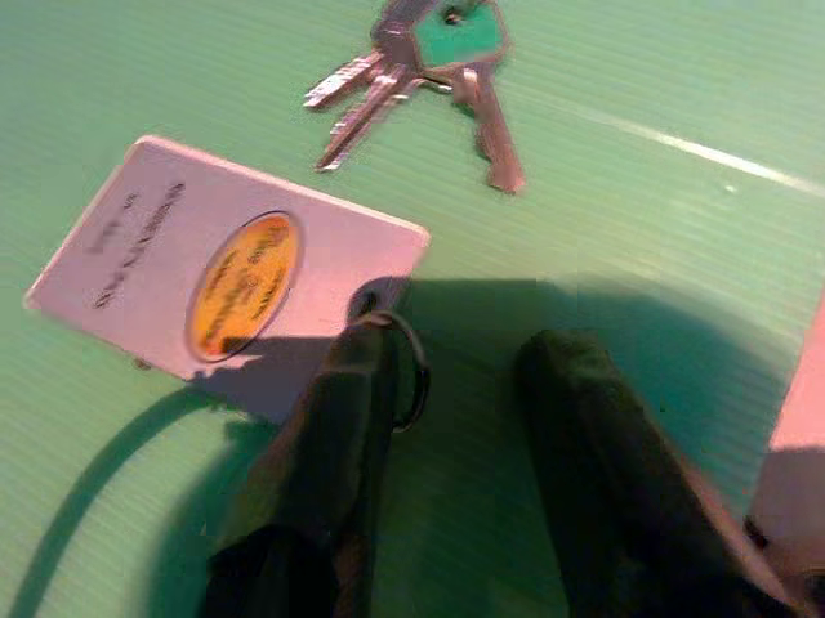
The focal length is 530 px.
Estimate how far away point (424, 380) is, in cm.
10.4
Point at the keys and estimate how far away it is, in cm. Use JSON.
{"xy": [427, 65], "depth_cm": 11.9}
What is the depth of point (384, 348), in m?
0.097
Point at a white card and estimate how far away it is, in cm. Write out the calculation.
Location: (221, 278)
Opposite edges: (177, 375), (272, 176)
Apparent span = sqrt((272 - 177)^2 + (375 - 176)^2) = 221 px
Real span: about 5.0 cm
Distance = focal length * real span / apparent span = 530 * 5.0 / 221 = 12.0 cm
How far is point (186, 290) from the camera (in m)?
0.119
